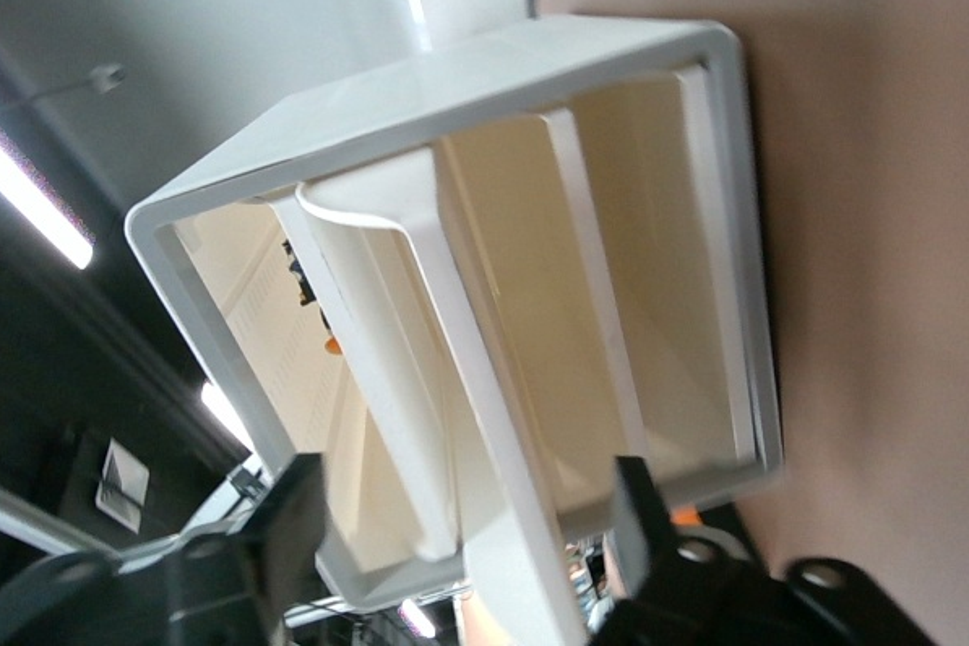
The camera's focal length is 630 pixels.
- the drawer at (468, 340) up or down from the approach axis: up
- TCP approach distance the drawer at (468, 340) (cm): 7.9
